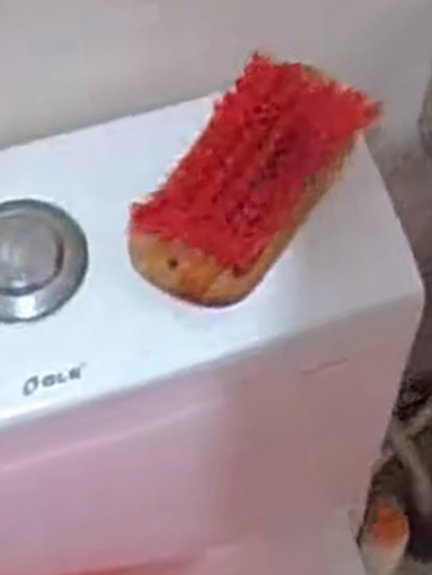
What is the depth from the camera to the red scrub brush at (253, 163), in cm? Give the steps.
Edge pixels: (326, 74), (161, 289)
True size across the line of sight ≈ 12.0 cm
Size in pixels = sqrt((326 - 161)^2 + (289 - 74)^2) = 271 px
Focal length ≈ 1150 px
Depth = focal length * true size / size in pixels = 1150 * 12.0 / 271 = 50.9 cm
